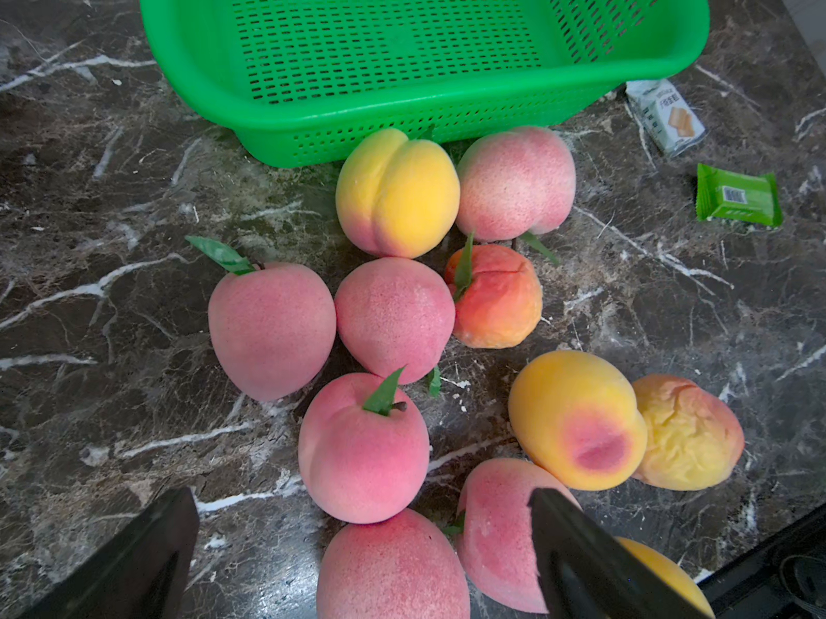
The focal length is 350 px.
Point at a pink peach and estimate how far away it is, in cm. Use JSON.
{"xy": [389, 568], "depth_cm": 17.6}
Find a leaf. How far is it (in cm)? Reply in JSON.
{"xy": [217, 251], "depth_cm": 19.6}
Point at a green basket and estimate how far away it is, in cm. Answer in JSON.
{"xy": [307, 73], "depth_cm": 29.2}
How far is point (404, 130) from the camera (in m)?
0.235
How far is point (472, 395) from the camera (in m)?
0.268
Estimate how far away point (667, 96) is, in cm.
34.2
